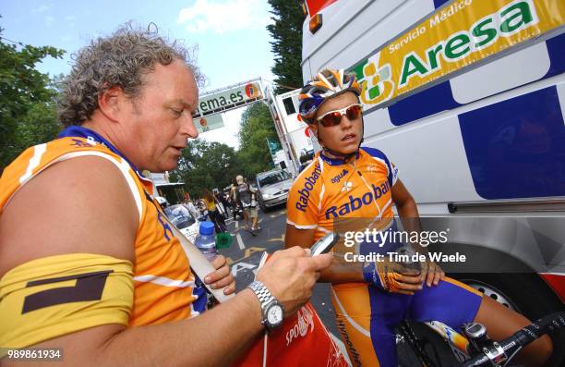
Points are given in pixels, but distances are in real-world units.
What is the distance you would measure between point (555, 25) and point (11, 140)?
8.17 metres

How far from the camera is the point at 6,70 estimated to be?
5500 mm

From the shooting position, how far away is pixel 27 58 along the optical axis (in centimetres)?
645

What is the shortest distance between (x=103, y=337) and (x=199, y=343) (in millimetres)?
222

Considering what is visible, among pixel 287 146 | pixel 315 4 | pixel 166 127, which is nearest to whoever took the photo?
pixel 166 127

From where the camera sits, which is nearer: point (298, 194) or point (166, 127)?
point (166, 127)

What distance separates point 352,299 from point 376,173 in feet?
3.03

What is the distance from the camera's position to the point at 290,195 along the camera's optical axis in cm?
212

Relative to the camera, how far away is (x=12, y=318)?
0.60 meters

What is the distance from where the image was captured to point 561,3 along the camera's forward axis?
1.41 metres

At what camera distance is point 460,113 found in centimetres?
192

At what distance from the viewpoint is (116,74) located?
113 cm

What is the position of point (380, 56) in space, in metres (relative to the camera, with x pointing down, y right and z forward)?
(-1.03, 0.80, 2.36)

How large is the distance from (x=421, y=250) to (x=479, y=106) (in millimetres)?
1070

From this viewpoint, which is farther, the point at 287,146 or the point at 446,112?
the point at 287,146

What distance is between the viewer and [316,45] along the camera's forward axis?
3035 millimetres

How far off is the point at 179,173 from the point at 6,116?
65.5m

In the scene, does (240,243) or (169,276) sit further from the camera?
(240,243)

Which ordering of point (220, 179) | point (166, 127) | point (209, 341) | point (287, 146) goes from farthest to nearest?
point (220, 179), point (287, 146), point (166, 127), point (209, 341)

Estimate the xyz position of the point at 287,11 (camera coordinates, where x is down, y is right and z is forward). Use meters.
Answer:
(-15.82, 0.47, 26.72)

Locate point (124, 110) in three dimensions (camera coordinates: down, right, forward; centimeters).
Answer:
(-29, -63, 115)

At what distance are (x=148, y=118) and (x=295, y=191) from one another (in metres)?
1.18

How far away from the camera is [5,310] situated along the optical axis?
2.02ft
